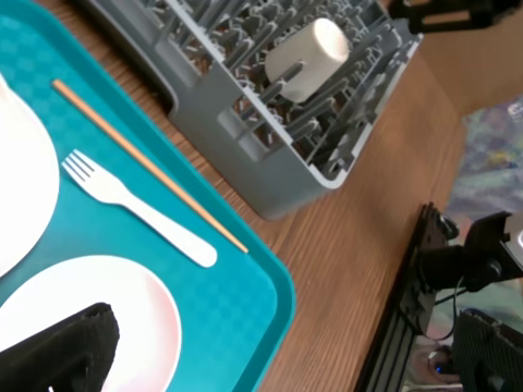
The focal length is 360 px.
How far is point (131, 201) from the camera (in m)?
0.315
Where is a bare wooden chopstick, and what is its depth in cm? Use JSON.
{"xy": [59, 85], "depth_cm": 30.8}
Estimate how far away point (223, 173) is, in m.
0.396
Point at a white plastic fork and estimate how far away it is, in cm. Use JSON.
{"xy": [95, 180], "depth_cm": 30.3}
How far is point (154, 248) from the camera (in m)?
0.325
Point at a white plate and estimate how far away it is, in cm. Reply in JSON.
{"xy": [90, 279], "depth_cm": 25.1}
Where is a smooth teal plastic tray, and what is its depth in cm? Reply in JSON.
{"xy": [235, 295], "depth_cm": 36.4}
